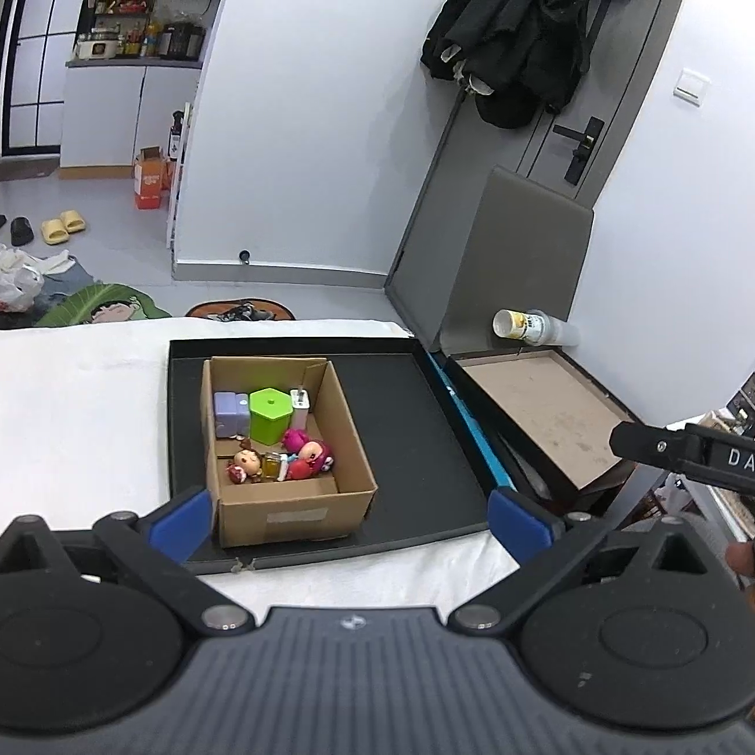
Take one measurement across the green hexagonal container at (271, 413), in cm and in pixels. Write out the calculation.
Physical size ≈ 5.1 cm
Edge pixels: (249, 417), (291, 417)
Size in pixels = 291 - 249 = 42 px
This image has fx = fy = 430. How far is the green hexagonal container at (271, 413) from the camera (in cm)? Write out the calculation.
Depth = focal length × physical size / size in pixels = 430 × 5.1 / 42 = 52.2 cm
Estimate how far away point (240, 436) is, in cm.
53.0
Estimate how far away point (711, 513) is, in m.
0.352
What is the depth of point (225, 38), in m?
1.010
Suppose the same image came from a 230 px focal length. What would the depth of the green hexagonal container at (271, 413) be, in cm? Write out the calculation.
Depth = focal length × physical size / size in pixels = 230 × 5.1 / 42 = 27.9 cm
